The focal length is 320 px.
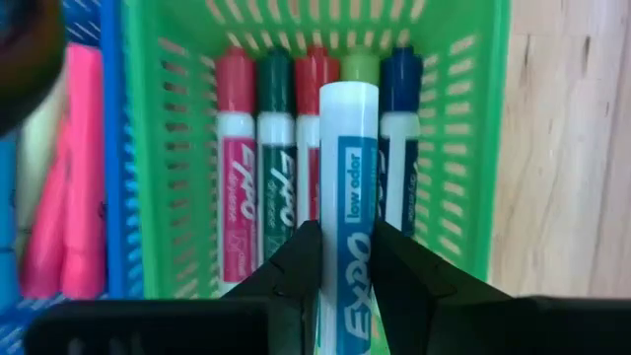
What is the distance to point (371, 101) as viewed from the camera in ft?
0.293

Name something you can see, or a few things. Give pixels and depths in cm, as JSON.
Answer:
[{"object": "blue marker", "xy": [347, 187], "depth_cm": 8.8}]

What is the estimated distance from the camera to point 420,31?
116 mm

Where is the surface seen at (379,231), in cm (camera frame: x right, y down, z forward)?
(1.8, 1.5, 9.4)

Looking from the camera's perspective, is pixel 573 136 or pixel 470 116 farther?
pixel 573 136

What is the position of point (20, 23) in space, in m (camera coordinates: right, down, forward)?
(-0.122, -0.065, 0.130)

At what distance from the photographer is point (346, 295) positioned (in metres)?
0.088

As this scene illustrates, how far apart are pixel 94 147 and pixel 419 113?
0.139 m

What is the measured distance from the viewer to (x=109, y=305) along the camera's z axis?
1.37 inches

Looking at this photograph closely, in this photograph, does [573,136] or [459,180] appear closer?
[459,180]

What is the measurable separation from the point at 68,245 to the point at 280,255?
13.0 cm

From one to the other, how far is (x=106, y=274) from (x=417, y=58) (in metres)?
0.178

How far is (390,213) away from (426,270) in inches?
2.62

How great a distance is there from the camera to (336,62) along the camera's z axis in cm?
13.6

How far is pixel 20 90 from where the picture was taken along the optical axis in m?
0.138

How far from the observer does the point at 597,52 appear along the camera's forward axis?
0.146 metres

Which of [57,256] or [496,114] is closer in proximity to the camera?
[496,114]

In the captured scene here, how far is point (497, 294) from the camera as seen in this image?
6.1 cm
